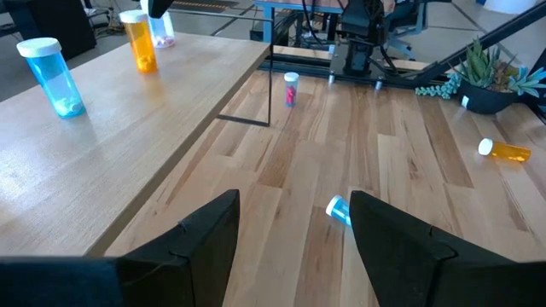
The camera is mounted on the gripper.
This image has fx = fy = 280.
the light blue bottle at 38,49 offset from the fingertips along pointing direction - 4.9 in
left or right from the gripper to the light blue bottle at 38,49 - left
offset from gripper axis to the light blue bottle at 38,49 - 7.5 in left and 2.4 in up
